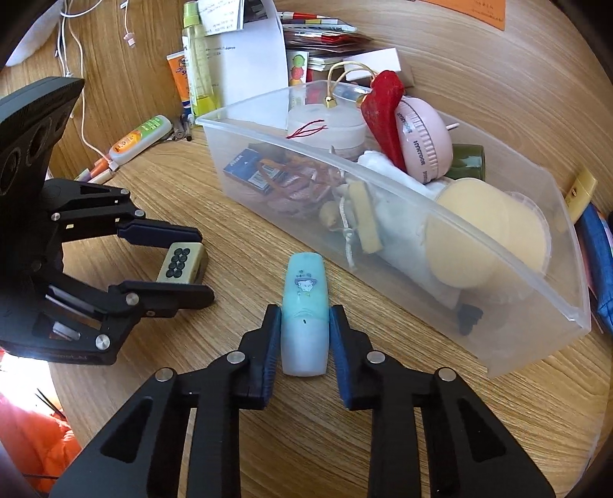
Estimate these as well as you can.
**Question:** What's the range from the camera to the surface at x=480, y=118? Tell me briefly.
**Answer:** Around 209 millimetres.

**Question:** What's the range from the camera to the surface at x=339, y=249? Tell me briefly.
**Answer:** Around 137 millimetres.

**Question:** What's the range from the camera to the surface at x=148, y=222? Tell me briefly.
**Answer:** Around 129 millimetres.

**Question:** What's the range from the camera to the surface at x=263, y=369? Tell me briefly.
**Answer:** Around 75 millimetres.

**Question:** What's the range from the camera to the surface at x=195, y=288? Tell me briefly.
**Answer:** Around 119 millimetres.

